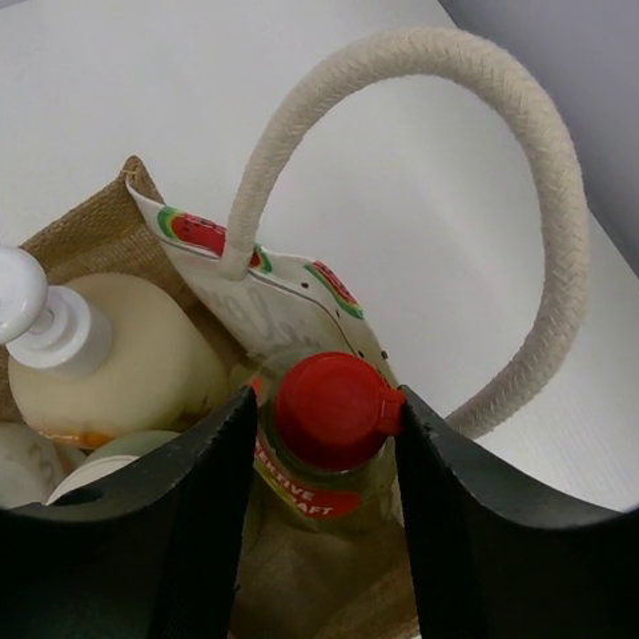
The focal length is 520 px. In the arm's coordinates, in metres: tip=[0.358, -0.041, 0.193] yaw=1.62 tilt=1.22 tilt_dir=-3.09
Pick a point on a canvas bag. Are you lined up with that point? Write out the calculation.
Canvas bag: at (104, 236)
Where the gripper would land if lowered straight down: (323, 394)
Gap right in the image: about -0.091 m
Gap up in the image: about 0.075 m
Image right, in the arm's axes = (cos(yaw), sin(yaw)) = (cos(1.62), sin(1.62)) = (-0.049, 0.999)
Image up, in the arm's axes = (-sin(yaw), cos(yaw)) = (-0.999, -0.049)
Move = gap right * image right + gap up * image up = -0.091 * (-0.049, 0.999) + 0.075 * (-0.999, -0.049) = (-0.070, -0.095) m
Target = tip + move = (0.358, -0.041) + (-0.070, -0.095) = (0.288, -0.136) m
Distance to move = sqrt((-0.070)^2 + (-0.095)^2) = 0.118 m
Lined up (within 0.02 m)? 0.118 >= 0.02, so no
